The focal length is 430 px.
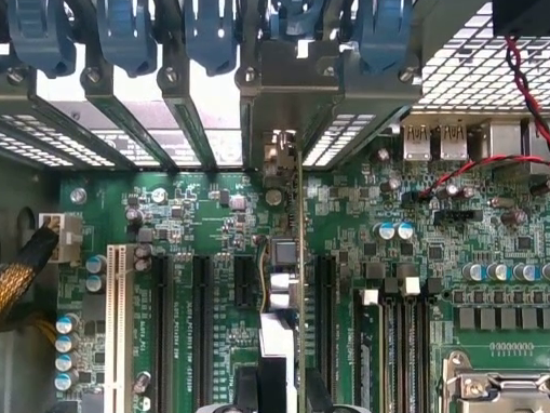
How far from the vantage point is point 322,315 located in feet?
0.701

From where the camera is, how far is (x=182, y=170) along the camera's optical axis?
0.217 metres

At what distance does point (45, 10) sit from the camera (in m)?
0.093

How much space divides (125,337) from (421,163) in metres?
0.172

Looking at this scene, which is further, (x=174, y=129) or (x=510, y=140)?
(x=510, y=140)

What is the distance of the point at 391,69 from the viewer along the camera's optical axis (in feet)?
0.369

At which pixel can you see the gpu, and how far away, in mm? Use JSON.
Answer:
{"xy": [281, 282], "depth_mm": 155}

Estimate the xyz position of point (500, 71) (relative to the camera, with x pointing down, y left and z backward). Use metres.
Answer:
(-0.045, -0.076, -0.150)

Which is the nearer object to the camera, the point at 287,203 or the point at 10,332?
the point at 10,332

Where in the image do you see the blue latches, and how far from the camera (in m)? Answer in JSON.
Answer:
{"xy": [128, 34], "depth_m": 0.095}

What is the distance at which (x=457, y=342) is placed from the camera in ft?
0.714

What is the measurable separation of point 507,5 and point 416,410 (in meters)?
0.188

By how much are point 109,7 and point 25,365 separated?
0.171 metres

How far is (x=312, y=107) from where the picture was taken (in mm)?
123

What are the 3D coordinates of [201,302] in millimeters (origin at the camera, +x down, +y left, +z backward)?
(48, 37, -212)

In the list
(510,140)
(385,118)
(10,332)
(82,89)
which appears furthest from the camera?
(510,140)

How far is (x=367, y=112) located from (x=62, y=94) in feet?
0.280

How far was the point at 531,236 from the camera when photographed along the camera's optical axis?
0.226 meters

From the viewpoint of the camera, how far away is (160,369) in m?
0.207
